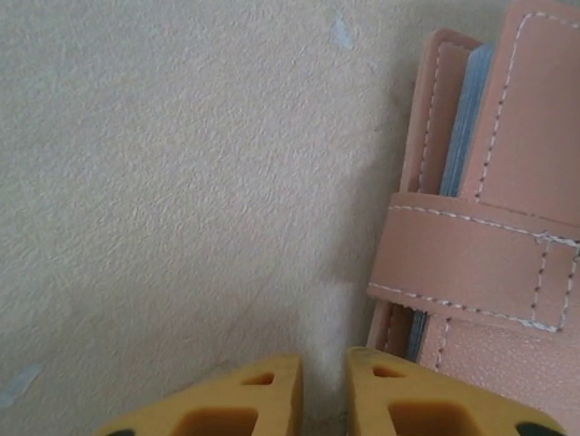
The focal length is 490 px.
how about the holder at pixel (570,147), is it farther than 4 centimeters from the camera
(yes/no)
Yes.

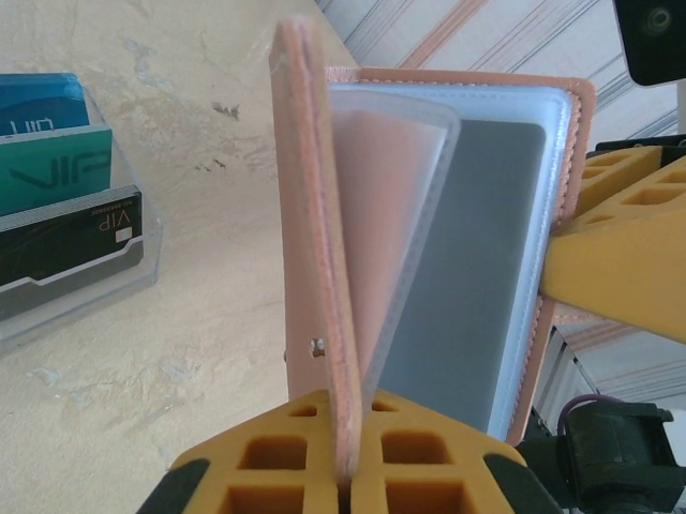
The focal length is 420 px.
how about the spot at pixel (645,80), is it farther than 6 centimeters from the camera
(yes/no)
Yes.

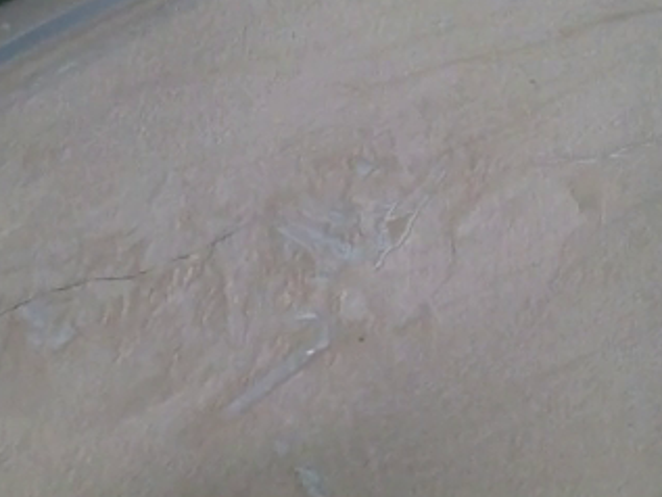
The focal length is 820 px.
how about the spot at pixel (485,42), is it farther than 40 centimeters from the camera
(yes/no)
No.

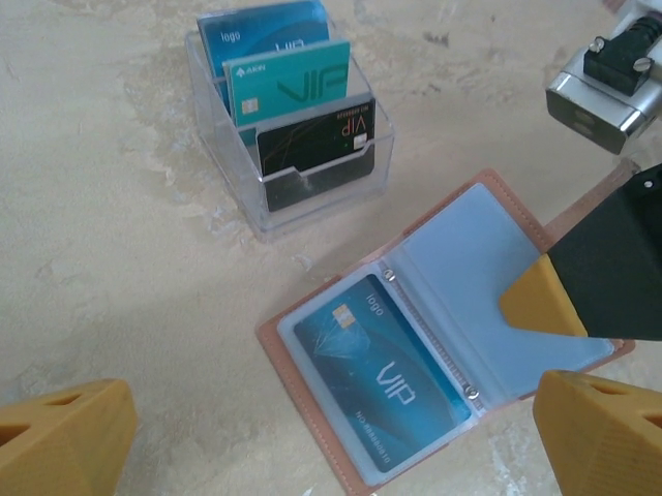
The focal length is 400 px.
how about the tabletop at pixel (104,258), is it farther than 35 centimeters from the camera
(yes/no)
No.

